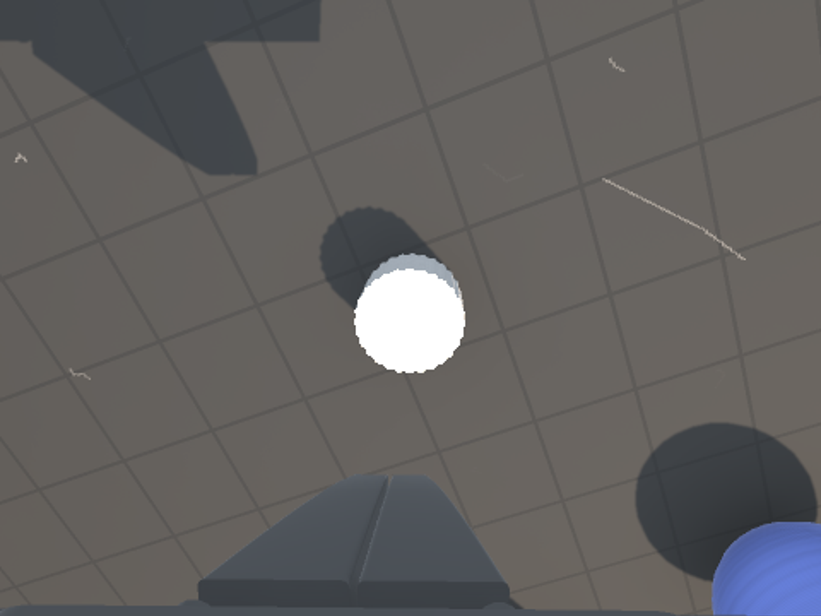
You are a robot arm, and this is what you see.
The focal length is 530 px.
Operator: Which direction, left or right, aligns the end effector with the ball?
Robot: right
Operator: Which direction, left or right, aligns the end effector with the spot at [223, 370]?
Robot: left
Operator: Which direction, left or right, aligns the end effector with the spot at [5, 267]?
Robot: left
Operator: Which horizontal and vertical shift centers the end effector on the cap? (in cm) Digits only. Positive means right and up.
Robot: 0.2, 2.7
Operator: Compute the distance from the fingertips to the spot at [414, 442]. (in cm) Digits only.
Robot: 9.4
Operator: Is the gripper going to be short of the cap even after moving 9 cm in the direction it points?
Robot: no
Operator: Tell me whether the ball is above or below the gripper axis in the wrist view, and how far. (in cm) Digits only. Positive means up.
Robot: -6.1
